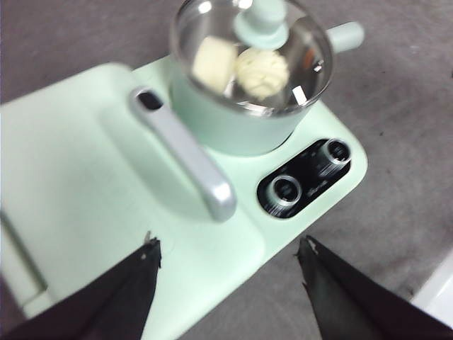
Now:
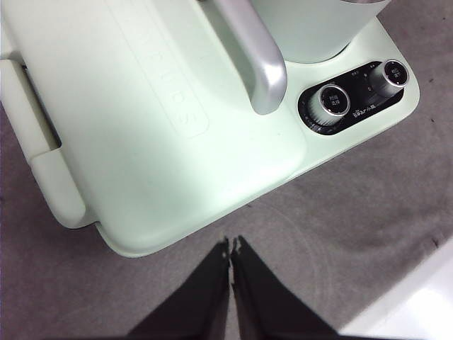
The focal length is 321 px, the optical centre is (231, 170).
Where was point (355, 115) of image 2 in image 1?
[309, 194]
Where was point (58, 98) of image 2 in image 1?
[39, 247]
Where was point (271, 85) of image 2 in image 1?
[222, 201]
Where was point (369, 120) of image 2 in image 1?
[323, 195]
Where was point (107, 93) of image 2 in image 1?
[82, 234]
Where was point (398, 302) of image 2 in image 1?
out of view
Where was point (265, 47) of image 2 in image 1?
[211, 172]
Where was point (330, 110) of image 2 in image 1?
[284, 199]
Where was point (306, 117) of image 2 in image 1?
[266, 205]
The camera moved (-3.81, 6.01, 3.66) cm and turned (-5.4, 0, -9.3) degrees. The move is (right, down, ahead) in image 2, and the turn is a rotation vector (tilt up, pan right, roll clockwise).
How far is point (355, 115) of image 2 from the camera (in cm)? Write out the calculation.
In image 1: (309, 194)
Lens distortion: small
Without the rotation = (309, 194) rotated by (5.4, 0, 9.3) degrees = (306, 176)
Disparity in y = 176 - 115 = 61 px
Pixels from centre = 176 - 170 = 6 px
Depth = (focal length * move down - pixels from centre * move ahead) / disparity = (321 * 6.01 - 6 * 3.66) / 61 = (1929.21 - 21.96) / 61 = 1907.25 / 61 = 31.3 cm
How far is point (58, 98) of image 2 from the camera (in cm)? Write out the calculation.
In image 1: (39, 247)
Lens distortion: small
Without the rotation = (39, 247) rotated by (5.4, 0, 9.3) degrees = (34, 184)
Disparity in y = 184 - 98 = 86 px
Pixels from centre = 184 - 170 = 14 px
Depth = (focal length * move down - pixels from centre * move ahead) / disparity = (321 * 6.01 - 14 * 3.66) / 86 = (1929.21 - 51.24) / 86 = 1877.97 / 86 = 21.8 cm
